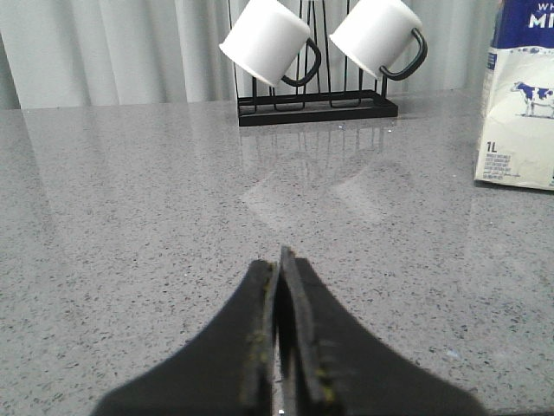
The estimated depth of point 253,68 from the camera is 52.2 centimeters.
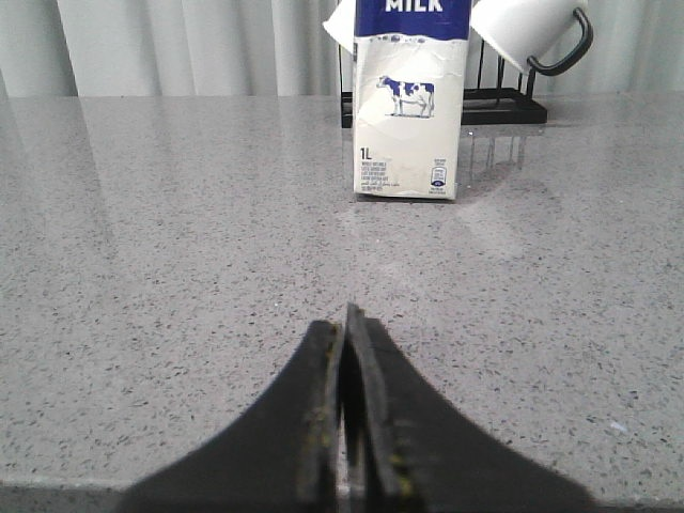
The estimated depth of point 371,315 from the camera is 25.8 centimeters.
